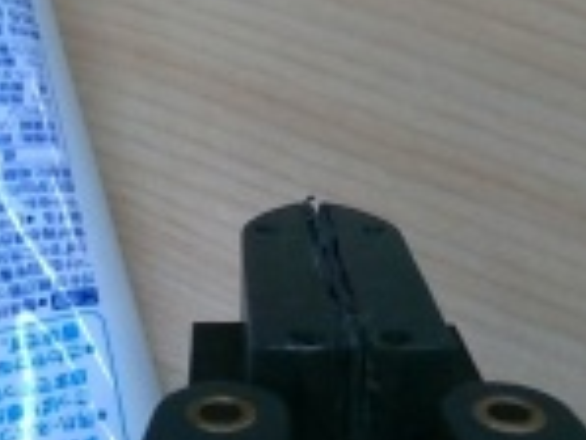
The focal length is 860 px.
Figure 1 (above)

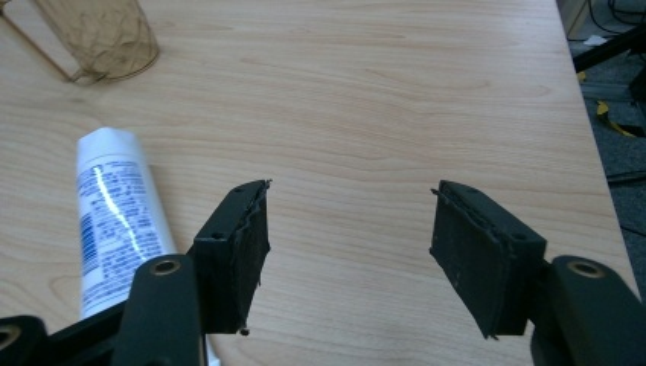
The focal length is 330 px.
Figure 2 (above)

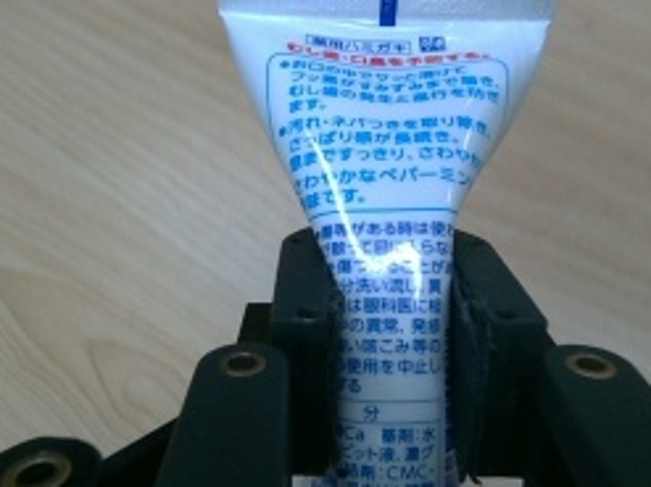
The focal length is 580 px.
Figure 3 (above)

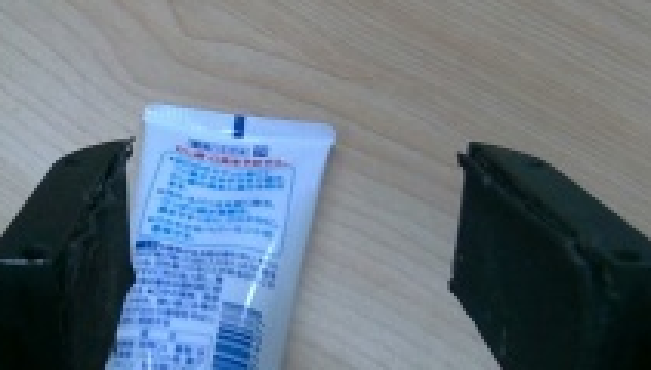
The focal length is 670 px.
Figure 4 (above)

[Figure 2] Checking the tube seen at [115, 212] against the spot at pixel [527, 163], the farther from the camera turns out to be the spot at pixel [527, 163].
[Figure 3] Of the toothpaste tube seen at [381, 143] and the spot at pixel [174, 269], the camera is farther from the spot at pixel [174, 269].
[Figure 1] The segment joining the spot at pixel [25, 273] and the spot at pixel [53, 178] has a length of 18mm.
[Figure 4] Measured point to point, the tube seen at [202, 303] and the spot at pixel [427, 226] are 77mm apart.
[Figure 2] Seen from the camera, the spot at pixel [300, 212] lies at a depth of 200mm.
